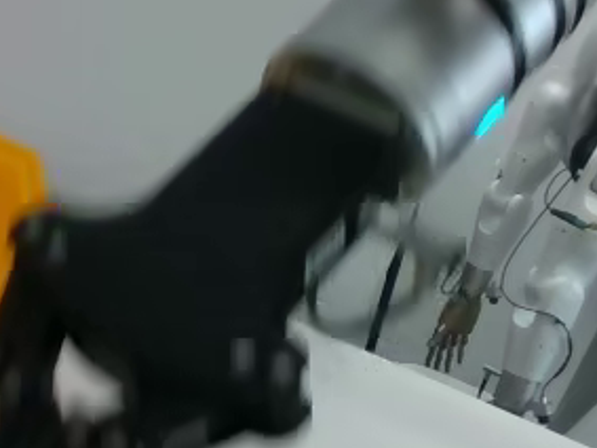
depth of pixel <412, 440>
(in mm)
759
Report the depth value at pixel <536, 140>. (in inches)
96.3
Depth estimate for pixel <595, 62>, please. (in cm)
223.1
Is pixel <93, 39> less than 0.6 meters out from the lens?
no
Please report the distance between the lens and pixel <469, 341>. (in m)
2.616
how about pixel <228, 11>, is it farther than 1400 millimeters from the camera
no
